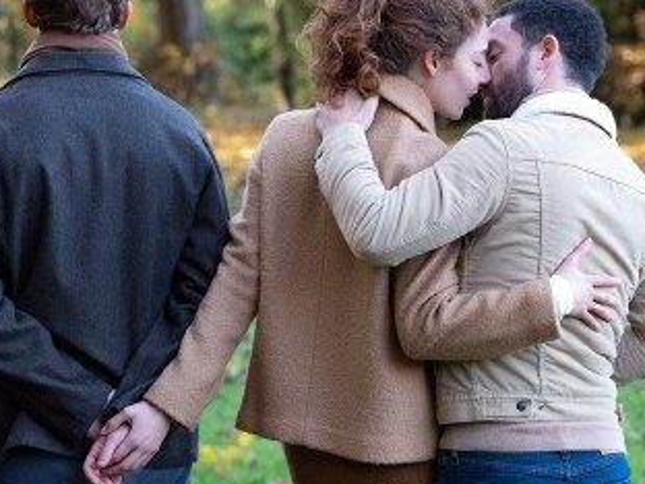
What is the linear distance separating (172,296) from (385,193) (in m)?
0.59

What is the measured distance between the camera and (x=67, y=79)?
2.94 m

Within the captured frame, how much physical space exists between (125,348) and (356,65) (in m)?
0.77

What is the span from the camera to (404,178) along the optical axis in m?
2.83

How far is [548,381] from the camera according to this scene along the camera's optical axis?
2798 millimetres

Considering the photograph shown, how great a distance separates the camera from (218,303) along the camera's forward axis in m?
3.03

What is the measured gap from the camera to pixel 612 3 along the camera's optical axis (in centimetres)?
2344

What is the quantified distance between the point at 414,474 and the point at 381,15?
93cm

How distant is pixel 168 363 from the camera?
9.97 ft

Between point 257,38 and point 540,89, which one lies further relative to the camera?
point 257,38

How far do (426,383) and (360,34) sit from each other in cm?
72

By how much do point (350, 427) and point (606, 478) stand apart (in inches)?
20.3

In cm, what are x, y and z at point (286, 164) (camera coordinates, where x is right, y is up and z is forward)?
(-7, 16, 297)

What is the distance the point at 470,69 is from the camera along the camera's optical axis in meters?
2.88

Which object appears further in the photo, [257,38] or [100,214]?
[257,38]

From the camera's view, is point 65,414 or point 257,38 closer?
point 65,414

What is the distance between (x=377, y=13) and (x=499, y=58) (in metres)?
0.29

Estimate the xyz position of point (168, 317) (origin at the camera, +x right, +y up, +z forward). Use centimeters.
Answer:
(-33, -16, 304)

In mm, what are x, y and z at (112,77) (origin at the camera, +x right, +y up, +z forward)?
(-435, 341, 2981)

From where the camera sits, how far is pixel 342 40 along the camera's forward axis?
282cm

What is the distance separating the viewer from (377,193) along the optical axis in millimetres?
2709
